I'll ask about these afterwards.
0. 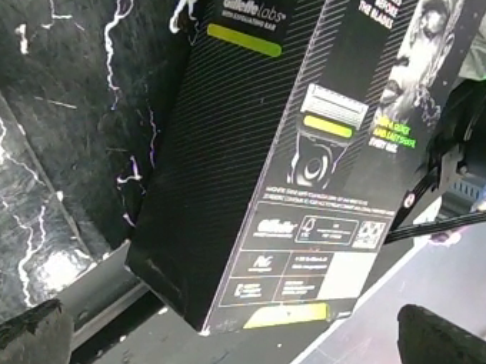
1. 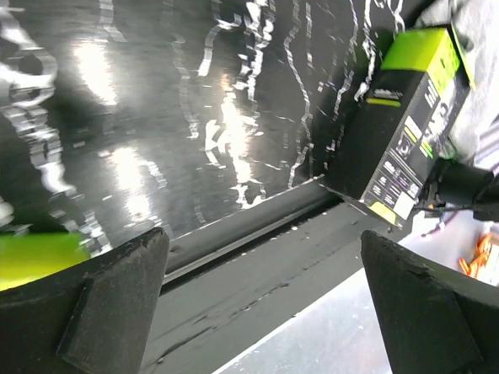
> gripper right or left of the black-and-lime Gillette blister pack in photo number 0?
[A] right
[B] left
[B] left
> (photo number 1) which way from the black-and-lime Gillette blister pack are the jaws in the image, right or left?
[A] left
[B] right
[A] left
